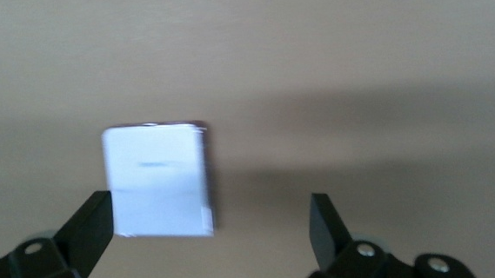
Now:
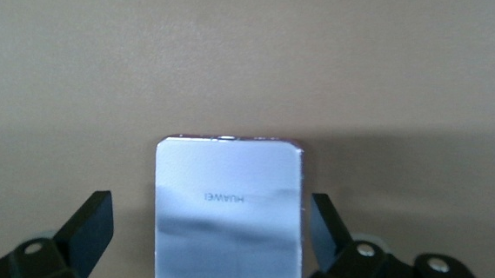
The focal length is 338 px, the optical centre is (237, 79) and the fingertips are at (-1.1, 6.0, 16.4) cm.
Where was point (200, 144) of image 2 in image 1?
[131, 131]
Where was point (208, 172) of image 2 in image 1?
[139, 149]
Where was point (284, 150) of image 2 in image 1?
[188, 130]
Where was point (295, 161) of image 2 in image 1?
[195, 136]
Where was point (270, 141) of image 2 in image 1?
[178, 124]
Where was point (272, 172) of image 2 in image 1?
[182, 145]
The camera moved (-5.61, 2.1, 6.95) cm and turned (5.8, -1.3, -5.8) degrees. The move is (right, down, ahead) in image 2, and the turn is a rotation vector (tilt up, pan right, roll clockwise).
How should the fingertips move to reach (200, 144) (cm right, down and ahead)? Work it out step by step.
In image 1: (131, 131)
Lens distortion: small
Without the rotation = (131, 131) rotated by (-5.8, 1.3, 5.8) degrees = (131, 155)
Shift in x = 131 - 200 = -69 px
Pixels from centre = 131 - 237 = -106 px
Depth = (focal length · move right - pixels from centre · move ahead) / shift = (338 · (-5.61) - (-106) · 6.95) / (-69) = (-1896.18 - (-736.7)) / (-69) = -1159.48 / (-69) = 16.8 cm
Right of the camera = (x - centre x) · depth / focal length = (200 - 237) · 16.8 / 338 = -1.8 cm
Down from the camera = (y - centre y) · depth / focal length = (144 - 79) · 16.8 / 338 = 3.2 cm
From the fingertips = (right, down, depth) - fingertips = (-1.8, 3.2, 16.8) - (-1.1, 6.0, 16.4) = (-0.7, -2.8, 0.4) cm
Between the fingers? no
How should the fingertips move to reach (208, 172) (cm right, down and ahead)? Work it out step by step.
In image 1: (139, 149)
Lens distortion: small
Without the rotation = (139, 149) rotated by (-5.8, 1.3, 5.8) degrees = (136, 175)
Shift in x = 136 - 208 = -72 px
Pixels from centre = 136 - 237 = -101 px
Depth = (focal length · move right - pixels from centre · move ahead) / shift = (338 · (-5.61) - (-101) · 6.95) / (-72) = (-1896.18 - (-701.95)) / (-72) = -1194.23 / (-72) = 16.6 cm
Right of the camera = (x - centre x) · depth / focal length = (208 - 237) · 16.6 / 338 = -1.4 cm
Down from the camera = (y - centre y) · depth / focal length = (172 - 79) · 16.6 / 338 = 4.6 cm
From the fingertips = (right, down, depth) - fingertips = (-1.4, 4.6, 16.6) - (-1.1, 6.0, 16.4) = (-0.3, -1.4, 0.2) cm
Between the fingers? maybe
